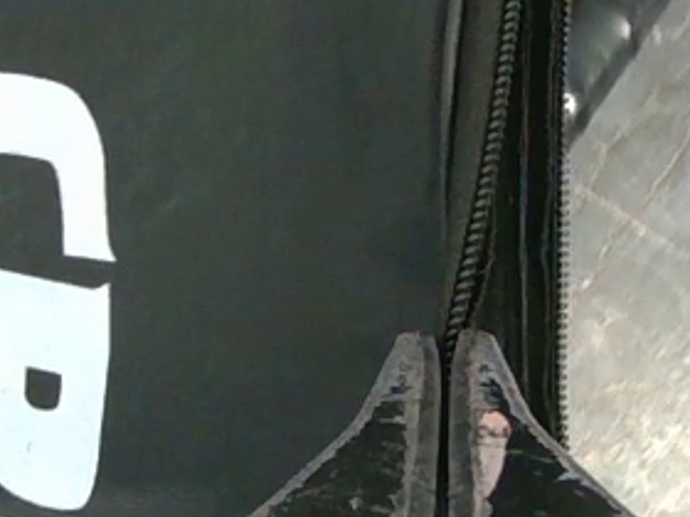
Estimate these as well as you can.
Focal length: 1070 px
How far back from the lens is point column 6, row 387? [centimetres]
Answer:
23.1 centimetres
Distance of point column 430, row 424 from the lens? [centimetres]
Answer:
10.8 centimetres
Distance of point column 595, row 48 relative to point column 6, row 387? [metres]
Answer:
0.151 metres
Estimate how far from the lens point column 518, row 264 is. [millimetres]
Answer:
151 millimetres
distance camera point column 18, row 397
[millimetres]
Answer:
229 millimetres
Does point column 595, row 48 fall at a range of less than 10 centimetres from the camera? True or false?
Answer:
false
